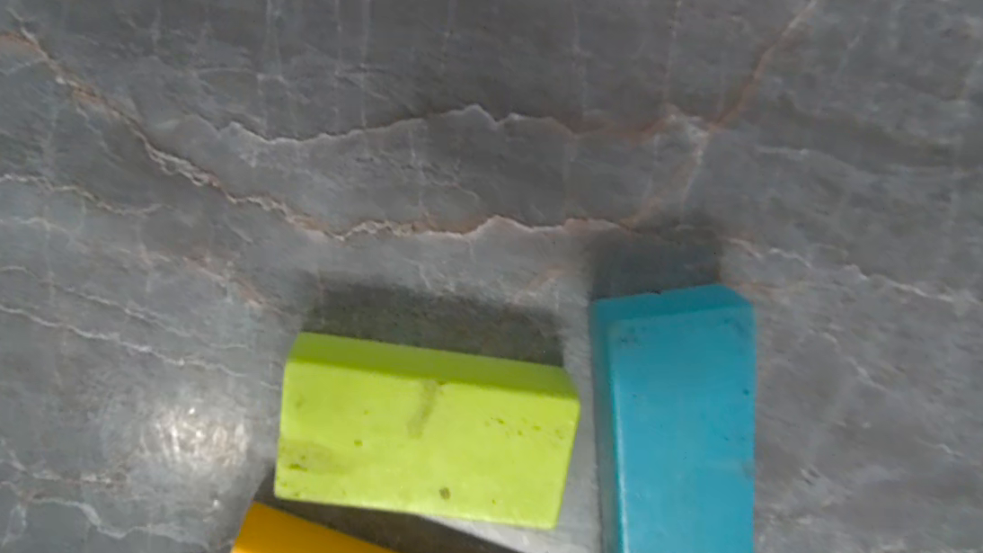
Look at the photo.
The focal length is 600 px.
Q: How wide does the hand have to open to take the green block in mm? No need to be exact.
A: 33 mm.
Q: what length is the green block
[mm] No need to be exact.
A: 60 mm.
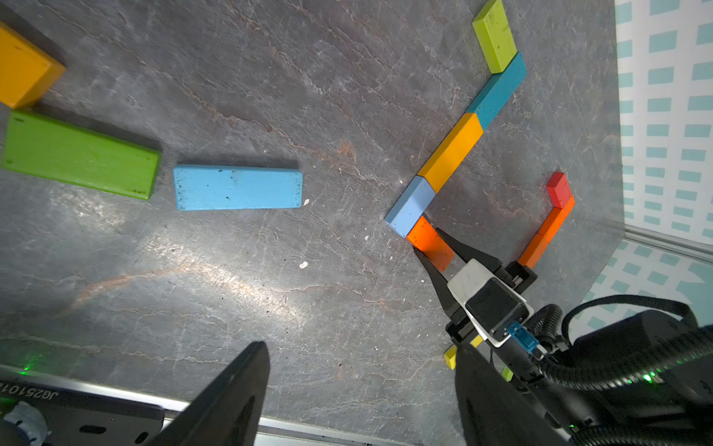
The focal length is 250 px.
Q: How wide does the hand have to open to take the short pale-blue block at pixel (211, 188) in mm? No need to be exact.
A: 30 mm.
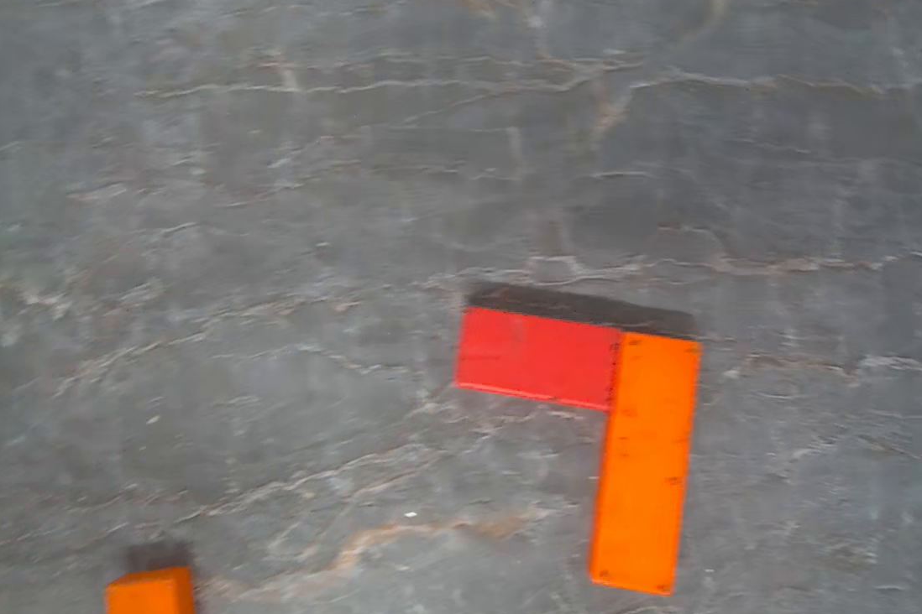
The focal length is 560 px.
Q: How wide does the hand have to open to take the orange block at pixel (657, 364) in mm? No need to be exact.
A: 32 mm.
